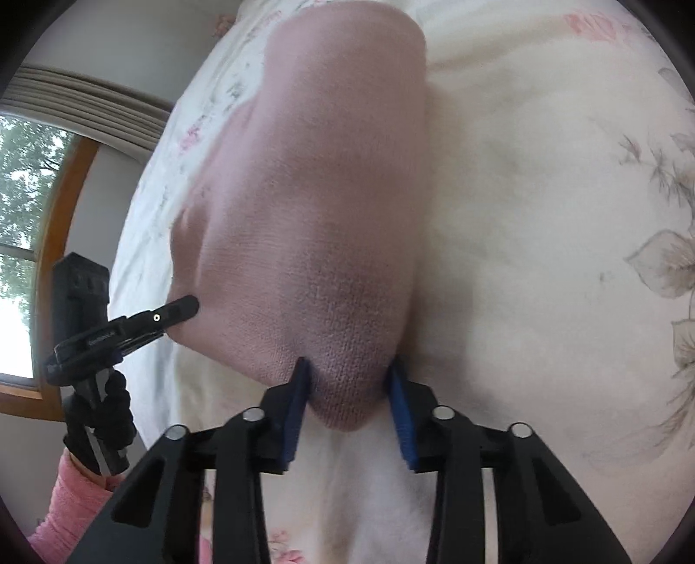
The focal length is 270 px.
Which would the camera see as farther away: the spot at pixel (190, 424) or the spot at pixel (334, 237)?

The spot at pixel (190, 424).

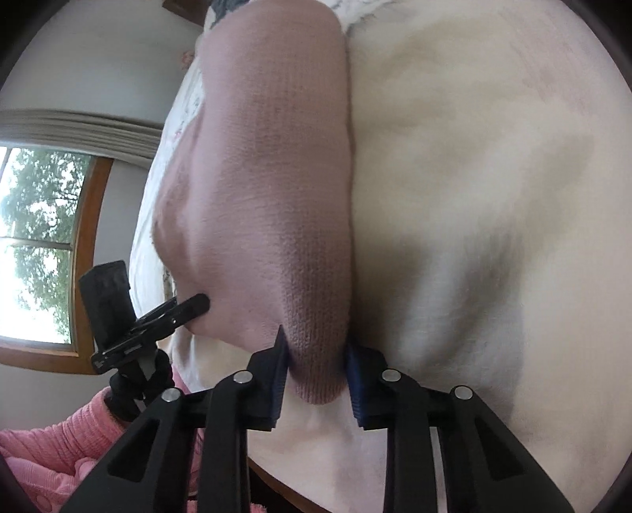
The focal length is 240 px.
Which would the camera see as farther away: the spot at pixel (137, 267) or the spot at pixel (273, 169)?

The spot at pixel (137, 267).

